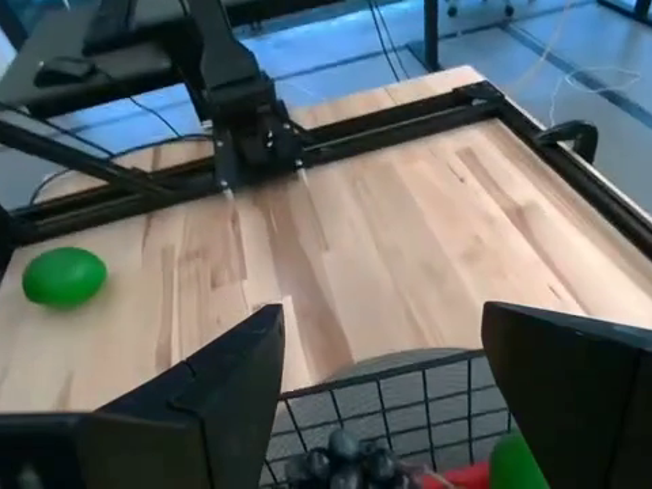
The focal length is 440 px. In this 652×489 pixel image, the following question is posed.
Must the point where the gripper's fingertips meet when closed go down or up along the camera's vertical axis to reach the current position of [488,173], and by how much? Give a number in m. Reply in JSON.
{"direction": "up", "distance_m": 0.112}

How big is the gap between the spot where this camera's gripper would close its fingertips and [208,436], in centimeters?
5.6

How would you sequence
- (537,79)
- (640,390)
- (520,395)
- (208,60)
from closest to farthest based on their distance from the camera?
(640,390)
(520,395)
(208,60)
(537,79)

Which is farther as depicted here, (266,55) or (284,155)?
(266,55)

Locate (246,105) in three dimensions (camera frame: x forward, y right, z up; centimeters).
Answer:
(56.5, -10.1, 17.8)

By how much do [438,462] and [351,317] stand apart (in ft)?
0.52

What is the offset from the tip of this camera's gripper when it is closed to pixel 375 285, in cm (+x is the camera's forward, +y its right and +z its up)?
(35.9, 3.8, -2.6)

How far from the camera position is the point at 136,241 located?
587 mm

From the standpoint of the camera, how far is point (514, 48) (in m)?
2.67

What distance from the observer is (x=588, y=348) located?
2.71 inches

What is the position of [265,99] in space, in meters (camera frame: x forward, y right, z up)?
(0.569, -0.077, 0.187)

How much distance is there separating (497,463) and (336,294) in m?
0.24

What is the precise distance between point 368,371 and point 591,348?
345 millimetres

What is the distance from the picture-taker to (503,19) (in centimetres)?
298.4

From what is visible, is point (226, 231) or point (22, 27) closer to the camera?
point (226, 231)

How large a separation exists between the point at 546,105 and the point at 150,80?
79.07 inches

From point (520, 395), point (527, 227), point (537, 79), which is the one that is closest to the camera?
point (520, 395)

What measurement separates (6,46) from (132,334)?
3.46m

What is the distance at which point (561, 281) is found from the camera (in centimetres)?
43.0

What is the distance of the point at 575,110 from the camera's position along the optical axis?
2.10m

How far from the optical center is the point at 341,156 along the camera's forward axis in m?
0.64

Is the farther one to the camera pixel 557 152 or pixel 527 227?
pixel 557 152

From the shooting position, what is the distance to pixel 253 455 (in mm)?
82

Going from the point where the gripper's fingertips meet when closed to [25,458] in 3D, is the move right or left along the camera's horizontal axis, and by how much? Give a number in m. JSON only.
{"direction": "left", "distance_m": 0.040}

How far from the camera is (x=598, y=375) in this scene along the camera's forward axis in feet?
0.21

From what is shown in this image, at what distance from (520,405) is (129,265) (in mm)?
549

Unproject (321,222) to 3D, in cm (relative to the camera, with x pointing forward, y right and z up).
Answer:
(55.2, -0.5, 2.8)
